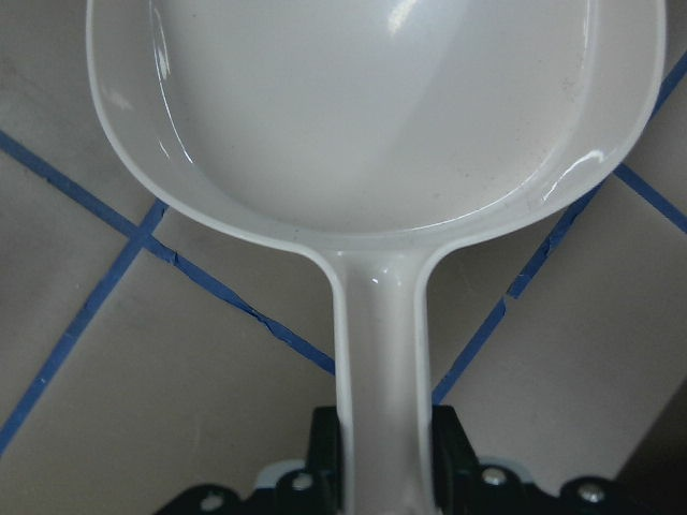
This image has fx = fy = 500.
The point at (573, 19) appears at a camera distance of 20.8 centimeters.
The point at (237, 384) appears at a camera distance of 35.8 centimeters.
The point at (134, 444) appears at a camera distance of 36.0 centimeters.
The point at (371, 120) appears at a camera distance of 22.4 centimeters.
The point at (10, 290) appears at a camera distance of 34.8 centimeters.
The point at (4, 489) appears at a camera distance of 36.1 centimeters.
